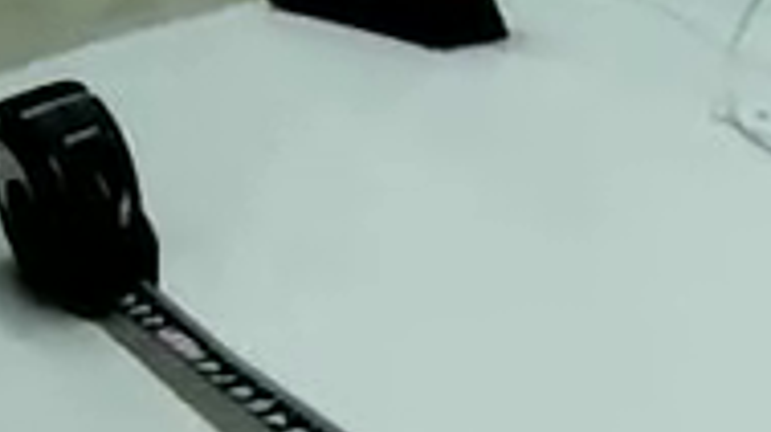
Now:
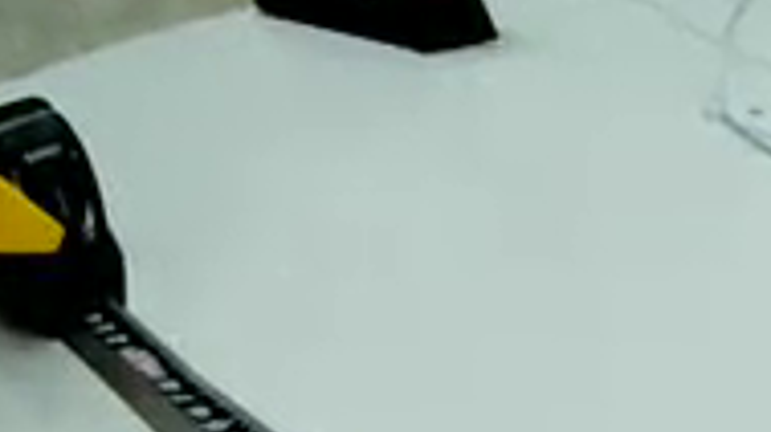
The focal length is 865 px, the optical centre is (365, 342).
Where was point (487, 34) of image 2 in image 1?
[498, 33]
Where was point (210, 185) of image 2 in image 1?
[233, 172]
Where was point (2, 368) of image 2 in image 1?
[35, 347]
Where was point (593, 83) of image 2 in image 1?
[604, 83]
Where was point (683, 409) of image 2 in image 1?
[705, 396]
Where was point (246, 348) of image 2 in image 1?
[281, 330]
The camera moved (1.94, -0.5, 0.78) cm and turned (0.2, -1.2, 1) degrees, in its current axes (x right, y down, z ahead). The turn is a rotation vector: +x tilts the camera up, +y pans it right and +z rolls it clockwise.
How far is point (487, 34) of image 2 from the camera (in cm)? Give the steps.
In image 1: (498, 33)
Lens distortion: too large to triangulate
Estimated depth ≈ 62.4 cm
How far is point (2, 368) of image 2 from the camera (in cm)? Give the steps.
In image 1: (35, 347)
Lens distortion: too large to triangulate
Estimated depth ≈ 32.1 cm
